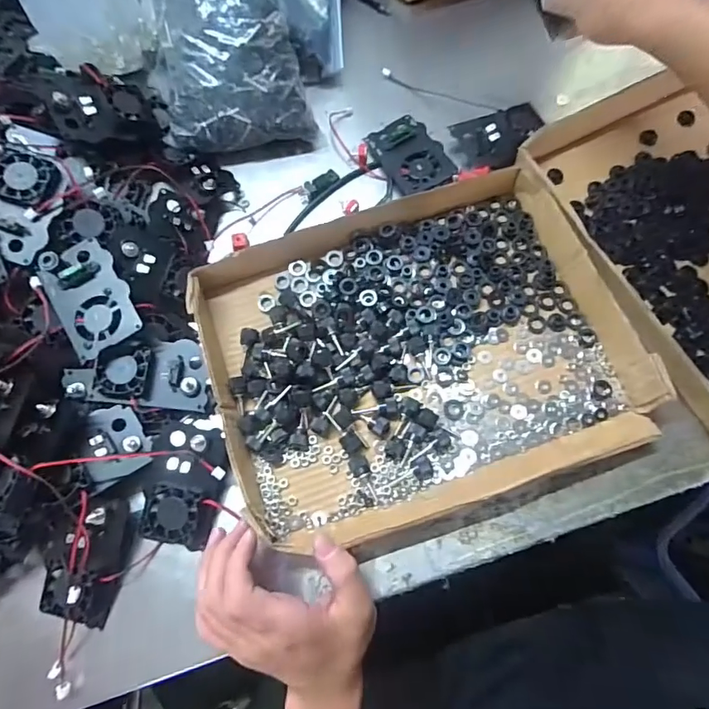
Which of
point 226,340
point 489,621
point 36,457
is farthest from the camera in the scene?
point 489,621

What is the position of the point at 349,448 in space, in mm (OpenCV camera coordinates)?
(-4, 73, 359)

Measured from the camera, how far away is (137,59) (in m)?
0.477

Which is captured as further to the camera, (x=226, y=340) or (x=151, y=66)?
(x=151, y=66)

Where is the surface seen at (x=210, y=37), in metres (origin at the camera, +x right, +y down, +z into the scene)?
(-0.124, -0.273, 0.398)

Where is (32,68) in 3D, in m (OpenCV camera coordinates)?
(-0.313, -0.278, 0.450)

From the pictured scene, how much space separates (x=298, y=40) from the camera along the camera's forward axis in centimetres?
46.0

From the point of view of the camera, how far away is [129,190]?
444 millimetres

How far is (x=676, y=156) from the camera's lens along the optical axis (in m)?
0.425

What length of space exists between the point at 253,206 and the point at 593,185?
1.056 feet

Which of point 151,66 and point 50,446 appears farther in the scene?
point 151,66

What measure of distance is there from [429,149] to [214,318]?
258mm

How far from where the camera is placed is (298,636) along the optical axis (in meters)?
0.286

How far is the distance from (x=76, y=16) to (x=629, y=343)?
540 mm

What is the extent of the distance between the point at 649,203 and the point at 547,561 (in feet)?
1.177

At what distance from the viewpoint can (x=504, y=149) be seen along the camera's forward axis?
0.439m

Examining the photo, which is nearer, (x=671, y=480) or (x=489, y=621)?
(x=671, y=480)

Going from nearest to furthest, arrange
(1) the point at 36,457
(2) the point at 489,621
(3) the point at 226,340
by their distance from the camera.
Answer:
1. (1) the point at 36,457
2. (3) the point at 226,340
3. (2) the point at 489,621

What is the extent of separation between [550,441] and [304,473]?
0.632 ft

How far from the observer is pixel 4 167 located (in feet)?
1.179

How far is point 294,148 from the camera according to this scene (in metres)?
0.482

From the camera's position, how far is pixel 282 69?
1.400 feet

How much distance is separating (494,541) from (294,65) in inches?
17.81
